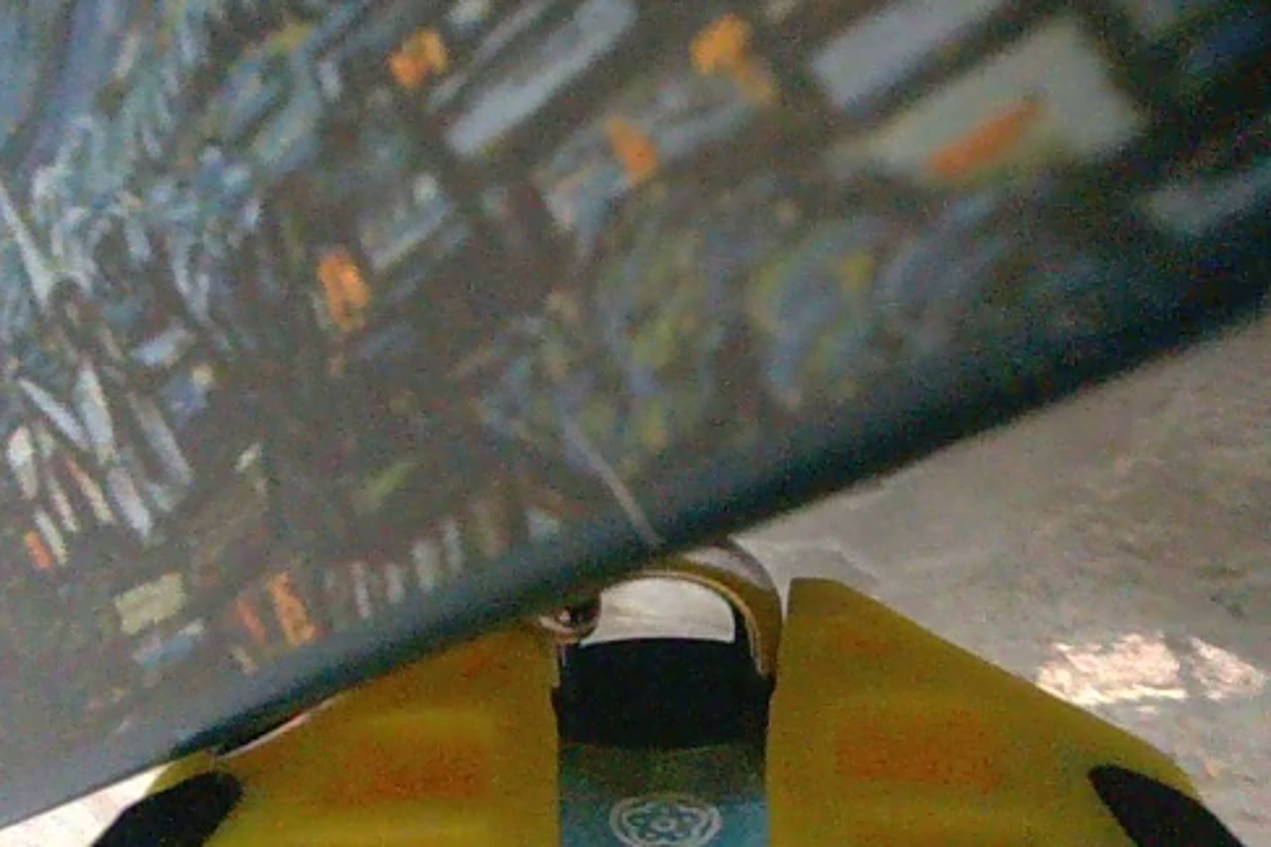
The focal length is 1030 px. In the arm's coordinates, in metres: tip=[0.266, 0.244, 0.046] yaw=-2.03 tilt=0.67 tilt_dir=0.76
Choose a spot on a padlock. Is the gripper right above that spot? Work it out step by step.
Padlock: pixel (665, 830)
Spot straight below the gripper: (818, 528)
Error right in the image ≈ 0.008 m (measured in the arm's xy plane; from this camera angle, the point appears left of the landing spot)
Error up in the image ≈ -0.006 m
Image right, in the arm's axes = (cos(yaw), sin(yaw)) = (cos(-2.03), sin(-2.03)) = (-0.443, -0.896)
Image up, in the arm's axes = (-sin(yaw), cos(yaw)) = (0.896, -0.443)
Move = error right × image right + error up × image up = 0.008 × (-0.443, -0.896) + (-0.006) × (0.896, -0.443) = (-0.009, -0.005) m
New position = tip + move = (0.266, 0.244) + (-0.009, -0.005) = (0.257, 0.239) m
Distance to move = √((-0.009)² + (-0.005)²) = 0.010 m
Lined up (within 0.02 m)? 0.010 < 0.02, so yes
